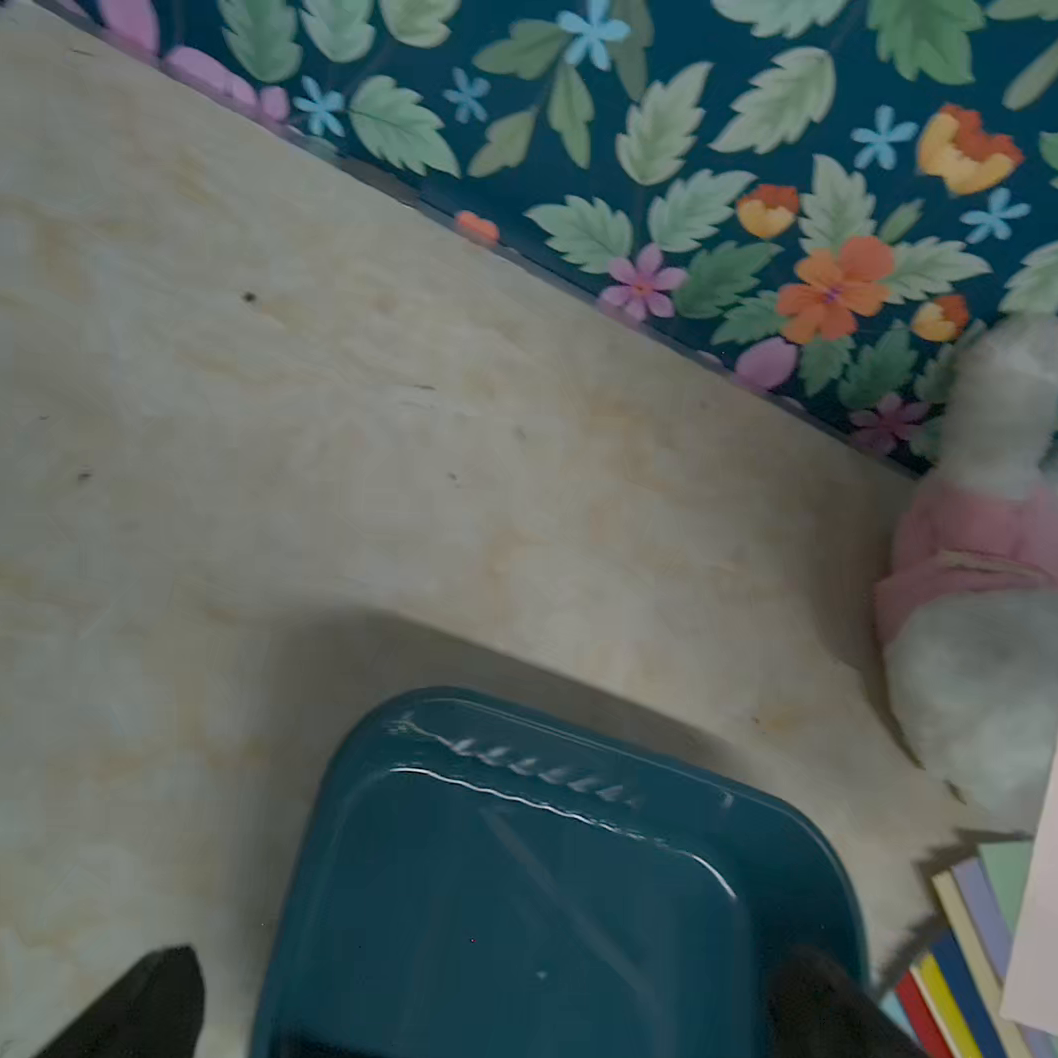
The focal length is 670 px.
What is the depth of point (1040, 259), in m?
0.440
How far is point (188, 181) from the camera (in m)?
0.402
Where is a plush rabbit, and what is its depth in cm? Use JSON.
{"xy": [976, 602], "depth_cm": 37.6}
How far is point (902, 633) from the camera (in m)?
0.401
